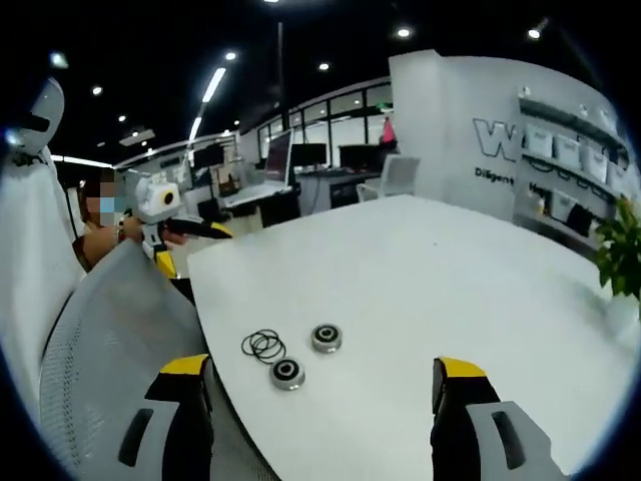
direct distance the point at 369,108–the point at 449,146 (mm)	1780
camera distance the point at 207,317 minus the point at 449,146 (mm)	-1530
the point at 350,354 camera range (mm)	258
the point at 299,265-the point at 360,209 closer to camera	point at 299,265
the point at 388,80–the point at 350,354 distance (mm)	3612
